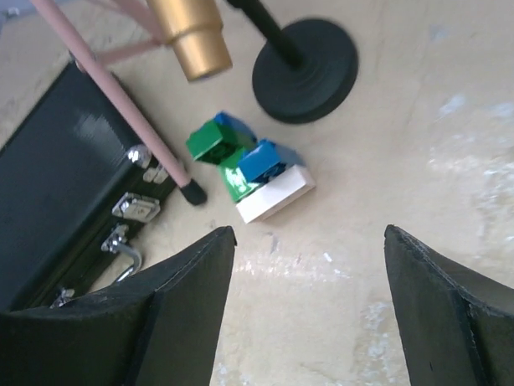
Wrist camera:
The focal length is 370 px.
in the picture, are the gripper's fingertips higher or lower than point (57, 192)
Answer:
lower
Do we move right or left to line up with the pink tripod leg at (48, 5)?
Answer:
left
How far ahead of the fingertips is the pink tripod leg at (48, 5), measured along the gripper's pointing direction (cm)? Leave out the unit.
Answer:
19.4
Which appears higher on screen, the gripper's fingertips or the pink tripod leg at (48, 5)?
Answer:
the pink tripod leg at (48, 5)
